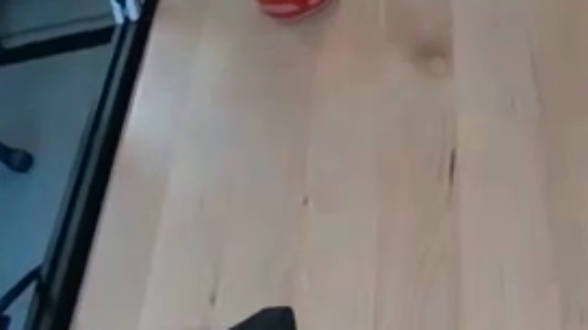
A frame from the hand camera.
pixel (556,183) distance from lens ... 357 mm
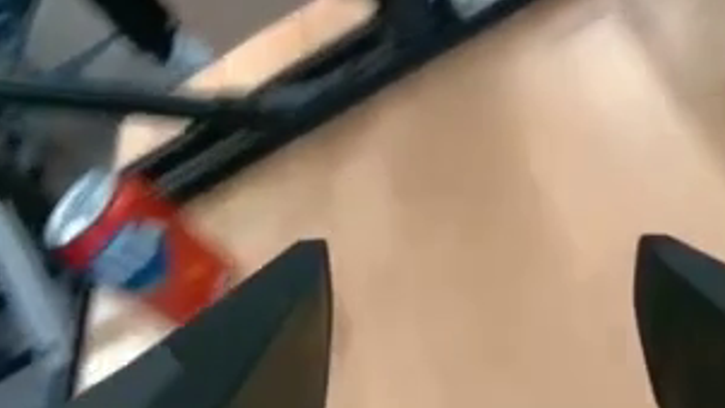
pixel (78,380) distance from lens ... 614 mm
